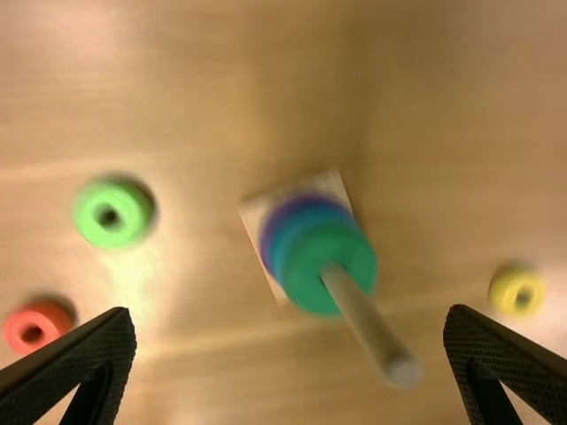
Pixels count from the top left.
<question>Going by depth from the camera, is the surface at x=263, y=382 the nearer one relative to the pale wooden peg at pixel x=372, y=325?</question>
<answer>nope</answer>
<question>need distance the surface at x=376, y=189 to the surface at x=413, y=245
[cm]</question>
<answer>6.4</answer>
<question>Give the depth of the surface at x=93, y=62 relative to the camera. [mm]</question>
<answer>243</answer>
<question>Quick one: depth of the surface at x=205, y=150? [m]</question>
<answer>0.268</answer>
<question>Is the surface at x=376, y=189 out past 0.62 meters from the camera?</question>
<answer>nope</answer>
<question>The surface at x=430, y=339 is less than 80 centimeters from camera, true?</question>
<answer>yep</answer>
